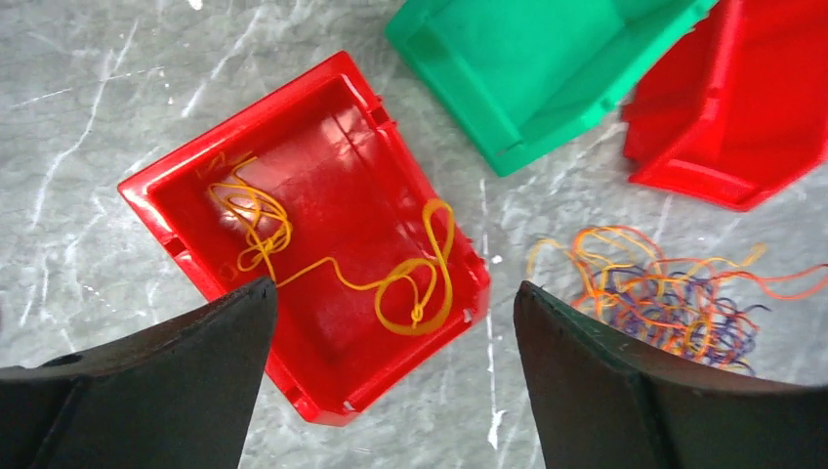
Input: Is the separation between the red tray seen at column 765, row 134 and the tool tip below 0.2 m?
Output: No.
